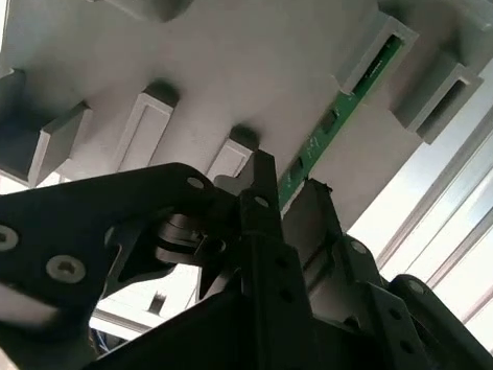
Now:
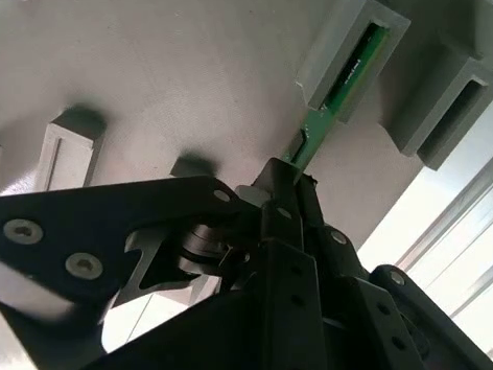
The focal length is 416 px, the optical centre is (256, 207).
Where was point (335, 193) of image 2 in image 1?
[357, 159]
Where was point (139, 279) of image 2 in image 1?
on the gripper
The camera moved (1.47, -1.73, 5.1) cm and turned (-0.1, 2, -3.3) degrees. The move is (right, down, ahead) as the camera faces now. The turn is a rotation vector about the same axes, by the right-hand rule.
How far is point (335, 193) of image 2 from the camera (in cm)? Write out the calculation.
Same point in image 1: (357, 159)
Lens distortion: small
Without the rotation = (357, 159) rotated by (0.1, -2, 3.3) degrees = (344, 164)
Parallax in y = 164 − 193 = -29 px
Pixels from centre = 164 − 207 = -43 px
Depth = (focal length × move down − pixels from centre × move ahead) ÷ parallax = (416 × (-1.73) − (-43) × 5.1) ÷ (-29) = (-719.68 − (-219.3)) ÷ (-29) = -500.38 ÷ (-29) = 17.3 cm
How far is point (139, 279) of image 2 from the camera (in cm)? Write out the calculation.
Same point in image 1: it moves with the camera, so can't triangulate
Estimated depth ≈ 10.0 cm
